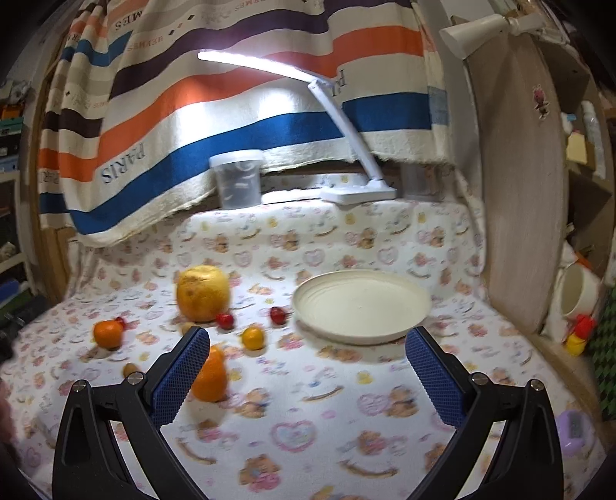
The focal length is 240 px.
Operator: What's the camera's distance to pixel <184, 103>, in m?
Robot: 0.320 m
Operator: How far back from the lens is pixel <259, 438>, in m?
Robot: 0.143 m
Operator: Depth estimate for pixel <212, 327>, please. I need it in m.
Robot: 0.302 m
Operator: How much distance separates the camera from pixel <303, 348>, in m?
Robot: 0.259 m
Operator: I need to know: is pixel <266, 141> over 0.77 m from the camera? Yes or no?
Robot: no
